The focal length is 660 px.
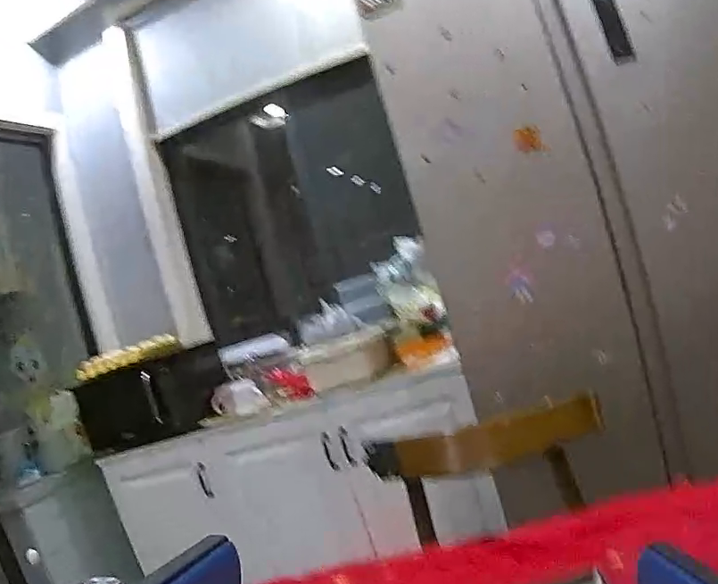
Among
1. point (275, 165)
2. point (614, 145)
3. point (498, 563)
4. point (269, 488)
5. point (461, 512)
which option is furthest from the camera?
point (275, 165)

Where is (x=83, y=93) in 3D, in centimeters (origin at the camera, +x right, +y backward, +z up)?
(-115.5, -252.7, 84.6)

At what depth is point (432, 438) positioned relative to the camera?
3.853 feet

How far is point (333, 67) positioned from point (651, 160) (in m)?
1.32

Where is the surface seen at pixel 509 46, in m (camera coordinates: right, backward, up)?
(0.315, -1.375, 0.548)

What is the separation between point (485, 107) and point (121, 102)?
1665mm

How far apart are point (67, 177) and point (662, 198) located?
2209 mm

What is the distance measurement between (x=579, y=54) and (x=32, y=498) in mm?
2082

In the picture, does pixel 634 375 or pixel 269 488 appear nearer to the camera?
pixel 634 375

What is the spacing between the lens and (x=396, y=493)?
1863 millimetres

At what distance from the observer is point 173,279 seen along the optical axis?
2.46 metres

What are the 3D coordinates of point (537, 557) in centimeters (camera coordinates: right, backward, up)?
(15.6, -54.3, -23.4)

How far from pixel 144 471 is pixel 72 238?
1008 mm

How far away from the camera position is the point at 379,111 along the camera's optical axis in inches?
90.20

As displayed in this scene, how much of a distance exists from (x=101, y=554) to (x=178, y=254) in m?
1.15

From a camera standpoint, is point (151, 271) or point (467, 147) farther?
point (151, 271)

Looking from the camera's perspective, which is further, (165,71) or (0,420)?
(165,71)

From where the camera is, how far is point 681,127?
4.220 ft

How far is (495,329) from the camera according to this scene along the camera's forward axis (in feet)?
4.66

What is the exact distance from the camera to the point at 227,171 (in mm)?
2491

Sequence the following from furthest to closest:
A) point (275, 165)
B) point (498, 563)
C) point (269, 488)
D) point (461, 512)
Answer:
1. point (275, 165)
2. point (269, 488)
3. point (461, 512)
4. point (498, 563)

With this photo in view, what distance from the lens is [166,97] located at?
2464mm

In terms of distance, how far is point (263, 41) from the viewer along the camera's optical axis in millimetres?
2352
